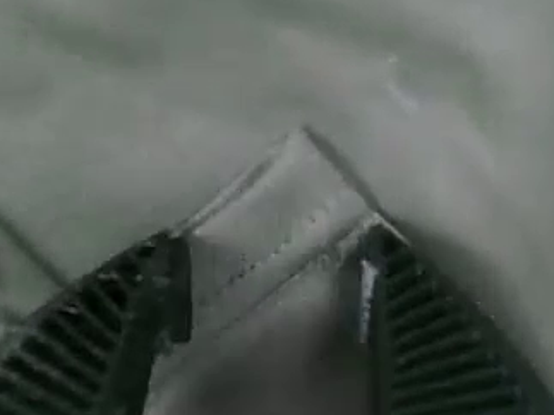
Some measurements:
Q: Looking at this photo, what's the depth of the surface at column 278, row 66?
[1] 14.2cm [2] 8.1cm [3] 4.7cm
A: [1]
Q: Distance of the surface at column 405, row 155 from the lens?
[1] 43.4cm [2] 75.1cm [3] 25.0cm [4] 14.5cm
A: [4]
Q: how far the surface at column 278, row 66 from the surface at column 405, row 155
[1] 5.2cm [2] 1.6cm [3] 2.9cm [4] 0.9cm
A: [3]
